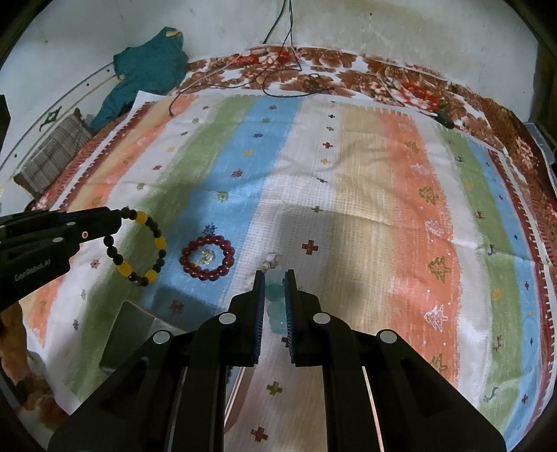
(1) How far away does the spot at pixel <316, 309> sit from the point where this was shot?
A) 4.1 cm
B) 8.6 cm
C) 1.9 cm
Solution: B
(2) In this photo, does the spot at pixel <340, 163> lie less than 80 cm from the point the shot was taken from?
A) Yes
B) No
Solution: A
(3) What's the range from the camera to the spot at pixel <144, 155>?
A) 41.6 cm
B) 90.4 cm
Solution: A
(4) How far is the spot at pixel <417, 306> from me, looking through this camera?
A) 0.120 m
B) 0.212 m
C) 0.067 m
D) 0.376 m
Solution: B
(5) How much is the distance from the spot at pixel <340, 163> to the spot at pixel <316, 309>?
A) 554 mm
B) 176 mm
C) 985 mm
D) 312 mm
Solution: D
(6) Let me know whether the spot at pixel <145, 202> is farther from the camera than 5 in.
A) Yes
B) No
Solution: A
